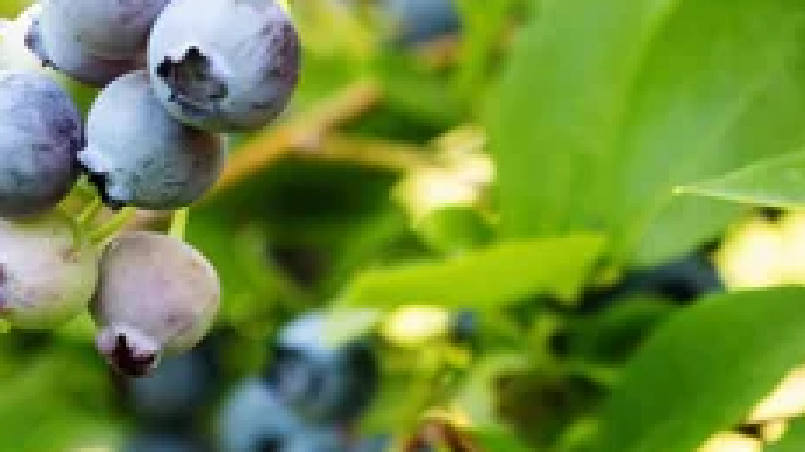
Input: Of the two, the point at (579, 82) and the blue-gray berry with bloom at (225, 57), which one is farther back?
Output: The point at (579, 82).
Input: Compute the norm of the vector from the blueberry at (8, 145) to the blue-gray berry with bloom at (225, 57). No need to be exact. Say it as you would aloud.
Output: Two centimetres.
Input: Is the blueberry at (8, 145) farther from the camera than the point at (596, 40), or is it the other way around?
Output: The point at (596, 40).
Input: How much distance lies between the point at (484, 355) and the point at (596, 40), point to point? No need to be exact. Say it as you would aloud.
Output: Four centimetres.
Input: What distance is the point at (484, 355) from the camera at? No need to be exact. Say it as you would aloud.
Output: Thirty-seven centimetres.
